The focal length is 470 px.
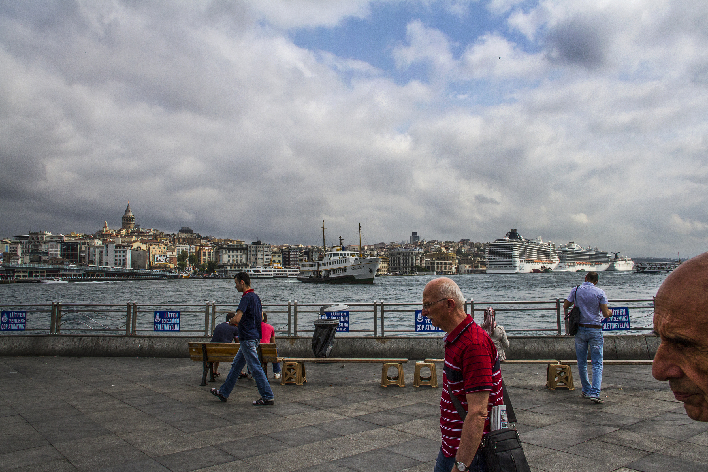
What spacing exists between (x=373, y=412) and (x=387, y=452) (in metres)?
1.55

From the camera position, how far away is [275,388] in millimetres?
7684

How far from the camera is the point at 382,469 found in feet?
13.7

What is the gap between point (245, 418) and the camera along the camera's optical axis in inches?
230

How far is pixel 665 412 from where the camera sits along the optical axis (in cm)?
586

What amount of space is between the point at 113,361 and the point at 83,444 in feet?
19.4

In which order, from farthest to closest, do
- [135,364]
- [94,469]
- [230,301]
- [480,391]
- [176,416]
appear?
1. [230,301]
2. [135,364]
3. [176,416]
4. [94,469]
5. [480,391]

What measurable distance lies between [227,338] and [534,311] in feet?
103

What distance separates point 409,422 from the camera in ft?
18.6

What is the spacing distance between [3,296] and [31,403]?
74.1 meters

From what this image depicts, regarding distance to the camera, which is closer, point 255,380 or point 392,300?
point 255,380

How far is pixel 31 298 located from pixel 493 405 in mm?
68803

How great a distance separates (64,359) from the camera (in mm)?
10500

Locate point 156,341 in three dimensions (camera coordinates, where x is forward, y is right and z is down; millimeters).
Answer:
(10992, -4640, 2471)

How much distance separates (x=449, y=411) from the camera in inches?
105

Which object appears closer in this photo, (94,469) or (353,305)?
(94,469)

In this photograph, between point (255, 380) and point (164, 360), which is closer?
point (255, 380)

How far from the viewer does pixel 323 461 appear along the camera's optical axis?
436 cm

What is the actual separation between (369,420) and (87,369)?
649 centimetres

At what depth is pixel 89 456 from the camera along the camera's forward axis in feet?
14.8

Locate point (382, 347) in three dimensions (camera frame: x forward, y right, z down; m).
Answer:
(10.62, 0.65, 2.54)

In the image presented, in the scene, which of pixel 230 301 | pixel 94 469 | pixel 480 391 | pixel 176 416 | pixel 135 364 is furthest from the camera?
pixel 230 301

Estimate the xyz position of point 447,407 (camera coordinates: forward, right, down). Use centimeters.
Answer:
(270, 54, 99)
